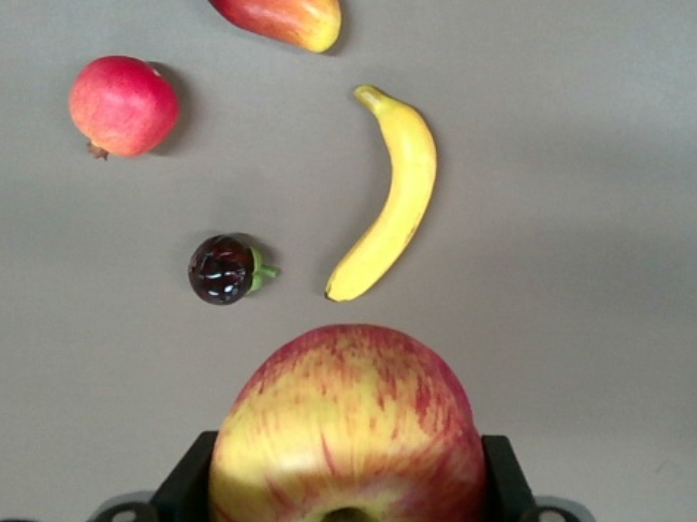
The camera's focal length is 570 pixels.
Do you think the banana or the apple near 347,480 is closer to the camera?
the apple
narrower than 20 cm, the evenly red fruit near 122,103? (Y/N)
Y
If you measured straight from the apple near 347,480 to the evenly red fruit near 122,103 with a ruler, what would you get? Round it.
40 cm
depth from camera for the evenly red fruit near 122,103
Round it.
43 cm
